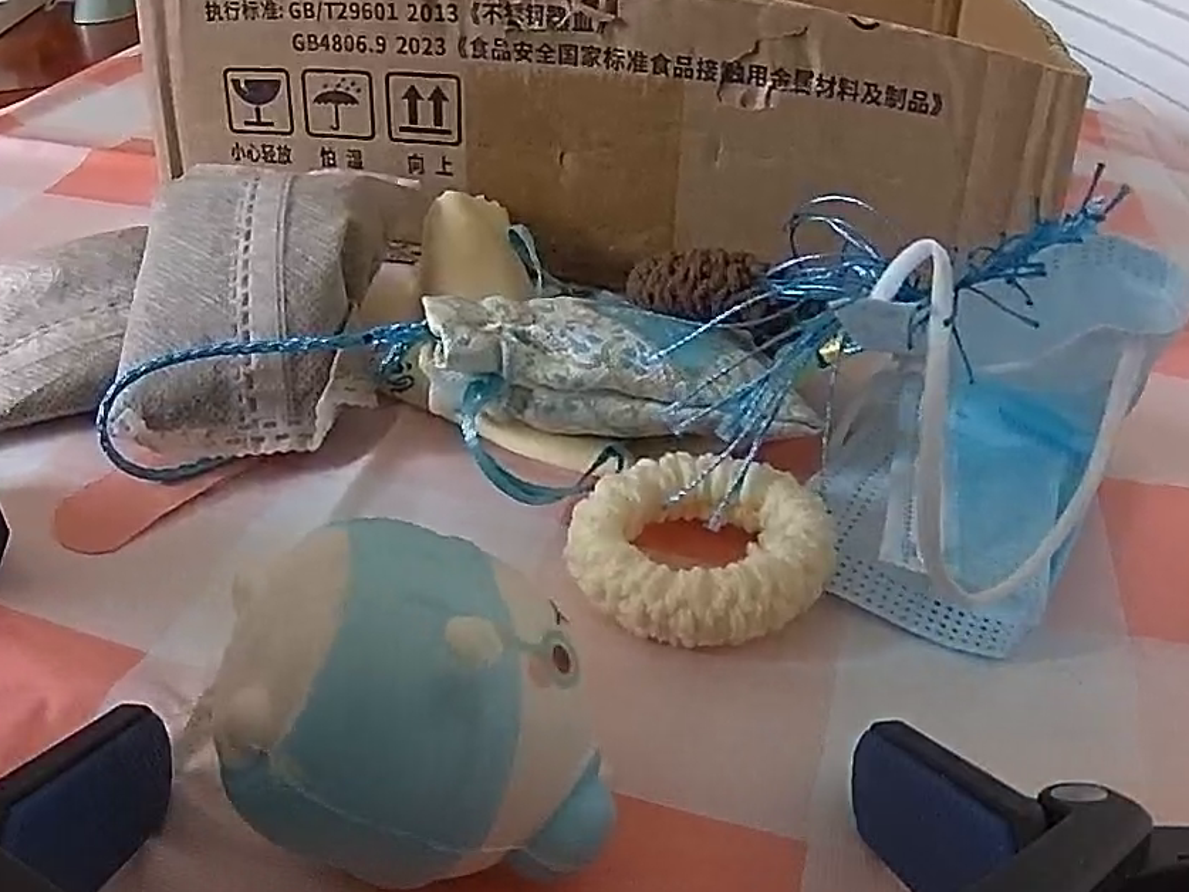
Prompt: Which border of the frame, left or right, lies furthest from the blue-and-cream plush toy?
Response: Right

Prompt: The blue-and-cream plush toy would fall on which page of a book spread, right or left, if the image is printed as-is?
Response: Left

